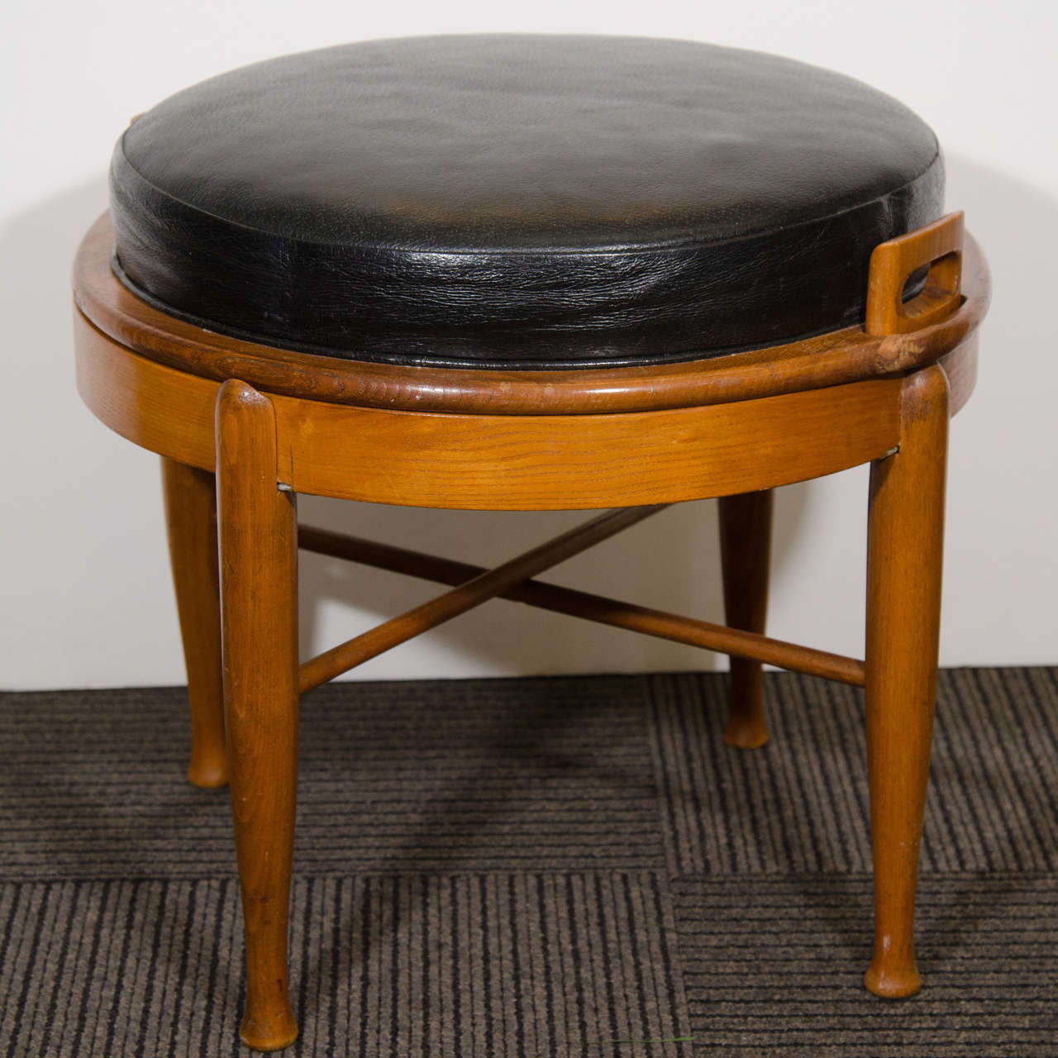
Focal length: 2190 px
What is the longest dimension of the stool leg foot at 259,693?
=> Roughly 36.8 centimeters
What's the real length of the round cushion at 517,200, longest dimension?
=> Roughly 43.2 centimeters
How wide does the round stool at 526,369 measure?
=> Roughly 47.2 centimeters
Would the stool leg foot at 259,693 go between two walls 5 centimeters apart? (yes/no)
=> Yes
